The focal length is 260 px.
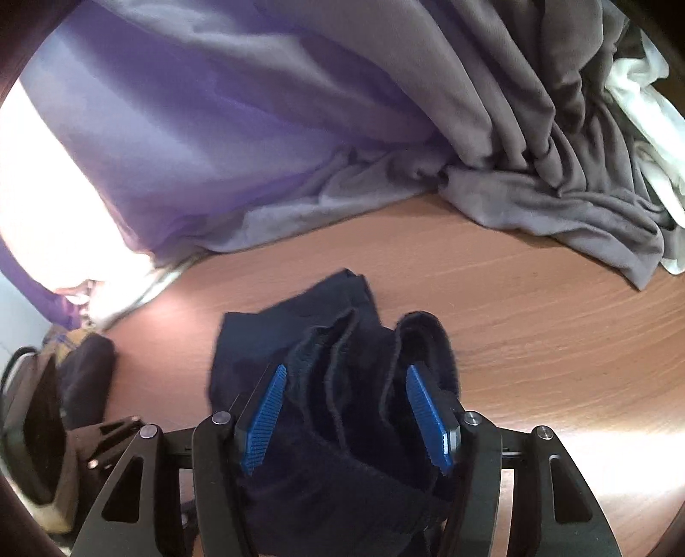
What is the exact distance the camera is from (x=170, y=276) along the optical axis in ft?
1.344

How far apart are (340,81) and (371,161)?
0.390 ft

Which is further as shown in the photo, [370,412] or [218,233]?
[218,233]

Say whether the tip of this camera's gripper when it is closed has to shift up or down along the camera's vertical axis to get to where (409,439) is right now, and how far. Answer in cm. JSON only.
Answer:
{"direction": "down", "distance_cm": 4.9}

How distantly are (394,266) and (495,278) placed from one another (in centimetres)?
8.8

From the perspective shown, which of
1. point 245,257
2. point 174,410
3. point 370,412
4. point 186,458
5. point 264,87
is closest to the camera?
point 186,458

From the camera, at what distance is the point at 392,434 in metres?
0.135

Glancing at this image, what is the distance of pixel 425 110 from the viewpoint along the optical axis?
0.531 feet

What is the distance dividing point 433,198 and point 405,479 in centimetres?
26.0

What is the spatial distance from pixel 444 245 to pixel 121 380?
489mm

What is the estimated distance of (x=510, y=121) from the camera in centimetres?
14.5

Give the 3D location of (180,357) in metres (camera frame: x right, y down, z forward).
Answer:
(-0.192, 0.079, 0.269)

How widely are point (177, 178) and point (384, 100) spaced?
0.777ft

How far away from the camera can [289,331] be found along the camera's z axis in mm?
219

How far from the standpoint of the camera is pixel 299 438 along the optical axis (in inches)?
5.91

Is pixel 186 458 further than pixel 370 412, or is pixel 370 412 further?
pixel 370 412

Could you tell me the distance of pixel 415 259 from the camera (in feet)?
0.742

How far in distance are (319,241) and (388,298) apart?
118mm

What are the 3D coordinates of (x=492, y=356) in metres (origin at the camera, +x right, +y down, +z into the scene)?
(0.100, 0.044, 0.154)

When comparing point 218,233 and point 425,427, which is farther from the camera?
point 218,233

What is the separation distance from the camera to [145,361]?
299 mm

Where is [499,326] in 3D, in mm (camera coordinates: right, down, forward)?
(110, 25, 162)

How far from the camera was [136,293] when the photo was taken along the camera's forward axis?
42.1 centimetres

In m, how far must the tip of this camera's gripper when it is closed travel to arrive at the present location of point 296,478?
0.086

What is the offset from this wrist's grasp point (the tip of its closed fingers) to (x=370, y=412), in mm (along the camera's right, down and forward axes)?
(16, 38, 20)

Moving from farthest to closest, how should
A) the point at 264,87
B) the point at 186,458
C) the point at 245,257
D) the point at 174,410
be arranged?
1. the point at 245,257
2. the point at 174,410
3. the point at 264,87
4. the point at 186,458

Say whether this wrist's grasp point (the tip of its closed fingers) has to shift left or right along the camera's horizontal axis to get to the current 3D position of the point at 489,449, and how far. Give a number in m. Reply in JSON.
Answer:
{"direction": "right", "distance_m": 0.039}
